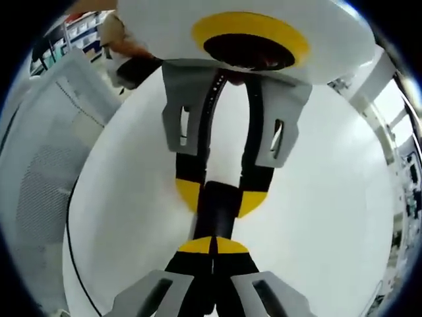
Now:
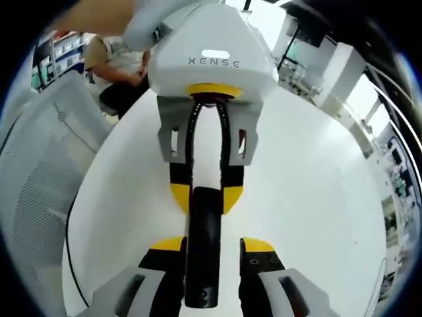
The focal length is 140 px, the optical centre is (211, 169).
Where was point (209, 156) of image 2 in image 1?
[229, 145]
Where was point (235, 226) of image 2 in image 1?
[249, 235]
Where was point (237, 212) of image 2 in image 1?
[254, 218]
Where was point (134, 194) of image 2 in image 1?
[137, 185]
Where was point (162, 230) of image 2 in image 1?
[165, 231]
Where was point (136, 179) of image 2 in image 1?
[140, 167]
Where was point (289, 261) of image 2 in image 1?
[295, 276]
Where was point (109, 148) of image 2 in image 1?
[114, 130]
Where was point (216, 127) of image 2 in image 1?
[241, 110]
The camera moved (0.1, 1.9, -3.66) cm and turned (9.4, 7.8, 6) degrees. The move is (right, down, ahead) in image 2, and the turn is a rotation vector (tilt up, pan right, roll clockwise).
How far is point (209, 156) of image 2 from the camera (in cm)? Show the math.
In image 1: (229, 145)
Lens distortion: small
With the camera's turn undone = (229, 145) rotated by (-9.4, -7.8, -6) degrees = (208, 168)
Disparity in y = 168 - 156 = 12 px
Pixels from centre = 168 - 169 = -1 px
Depth = (focal length × move down - pixels from centre × move ahead) / disparity = (140 × 1.9 - (-1) × (-3.66)) / 12 = (266 - 3.66) / 12 = 262.34 / 12 = 21.9 cm
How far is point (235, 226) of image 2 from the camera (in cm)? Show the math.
In image 1: (249, 235)
Lens distortion: too large to triangulate
Depth by eye ≈ 17.1 cm
